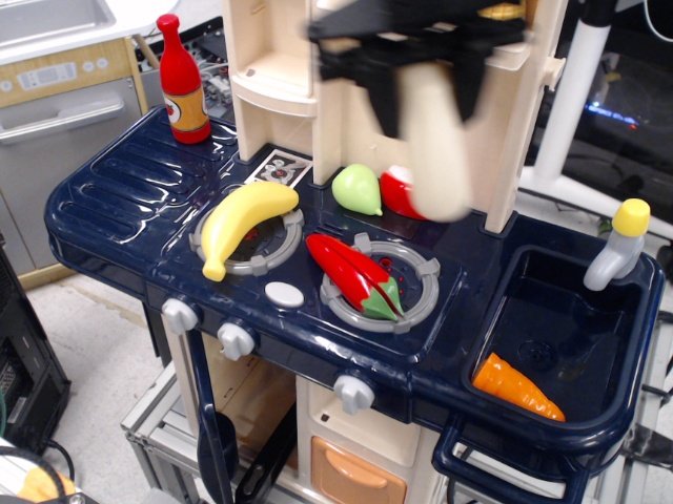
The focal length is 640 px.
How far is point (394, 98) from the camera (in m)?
0.308
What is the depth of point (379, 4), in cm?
28.9
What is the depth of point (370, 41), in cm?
29.3
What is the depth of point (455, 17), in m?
0.276
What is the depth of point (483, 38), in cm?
28.7
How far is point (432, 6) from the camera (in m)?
0.270
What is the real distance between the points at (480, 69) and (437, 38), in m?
0.024
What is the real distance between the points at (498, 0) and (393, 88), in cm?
5.9
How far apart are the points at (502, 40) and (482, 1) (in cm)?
2.5
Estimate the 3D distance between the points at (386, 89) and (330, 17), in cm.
4.2
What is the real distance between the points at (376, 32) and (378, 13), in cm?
1.2
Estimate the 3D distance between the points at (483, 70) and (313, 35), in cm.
8.1
